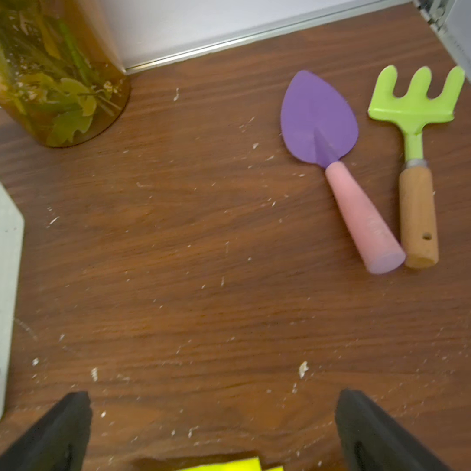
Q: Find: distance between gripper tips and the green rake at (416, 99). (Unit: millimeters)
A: 318 mm
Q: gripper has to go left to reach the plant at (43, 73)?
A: Yes
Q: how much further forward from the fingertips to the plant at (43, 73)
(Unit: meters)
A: 0.261 m
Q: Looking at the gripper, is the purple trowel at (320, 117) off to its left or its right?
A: Right
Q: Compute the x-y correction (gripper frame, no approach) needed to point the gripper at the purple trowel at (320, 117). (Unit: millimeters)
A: 120 mm right, 62 mm up
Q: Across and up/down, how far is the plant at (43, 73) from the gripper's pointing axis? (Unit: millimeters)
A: 156 mm left, 100 mm up
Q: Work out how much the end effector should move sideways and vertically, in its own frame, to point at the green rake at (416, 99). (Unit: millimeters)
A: 197 mm right, 78 mm up
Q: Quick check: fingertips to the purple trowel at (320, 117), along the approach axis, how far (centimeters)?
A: 25.8 cm
